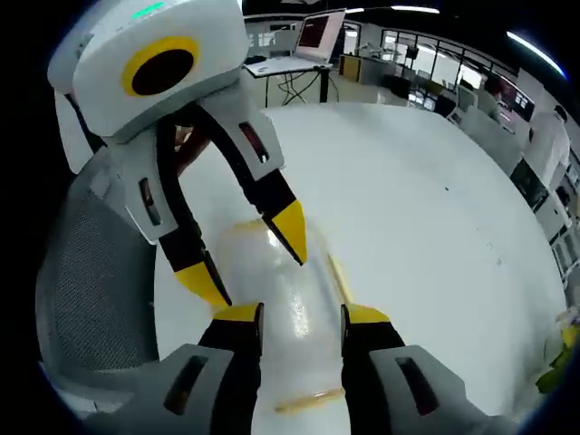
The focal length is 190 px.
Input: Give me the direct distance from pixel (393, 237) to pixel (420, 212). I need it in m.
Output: around 0.093 m
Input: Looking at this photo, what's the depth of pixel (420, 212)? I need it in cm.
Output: around 29.9 cm
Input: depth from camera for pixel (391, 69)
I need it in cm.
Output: around 328.6 cm
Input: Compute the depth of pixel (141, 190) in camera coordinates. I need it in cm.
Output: around 7.7 cm
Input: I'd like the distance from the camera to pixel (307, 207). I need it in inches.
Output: around 11.9 in
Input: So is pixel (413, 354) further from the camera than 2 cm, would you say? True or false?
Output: true
